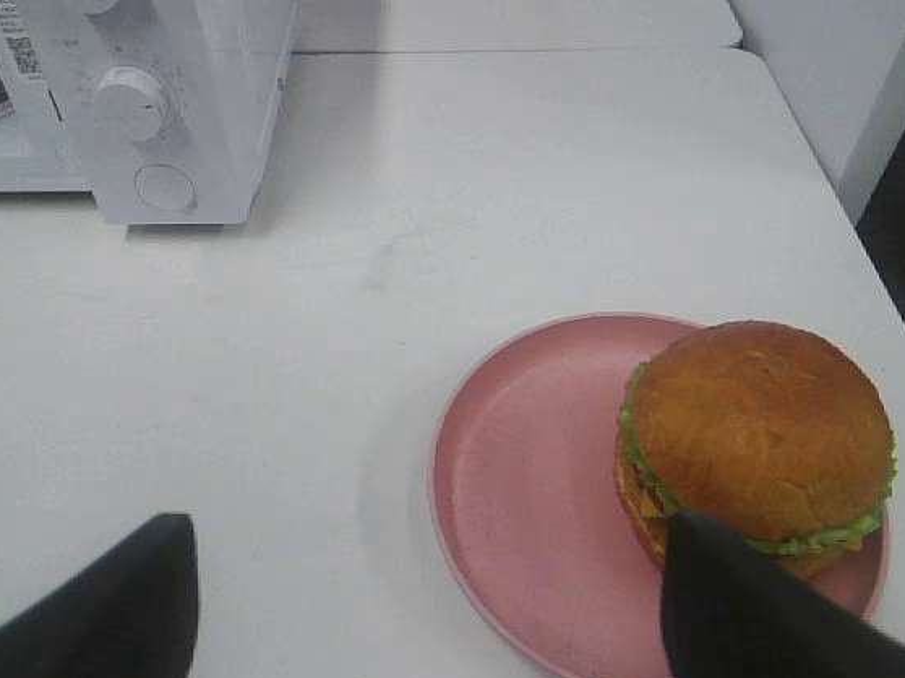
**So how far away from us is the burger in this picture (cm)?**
That's 30.6 centimetres.

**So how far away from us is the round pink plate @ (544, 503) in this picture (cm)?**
That's 39.5 centimetres.

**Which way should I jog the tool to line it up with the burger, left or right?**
For the burger, it's right.

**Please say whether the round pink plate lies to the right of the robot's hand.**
Yes

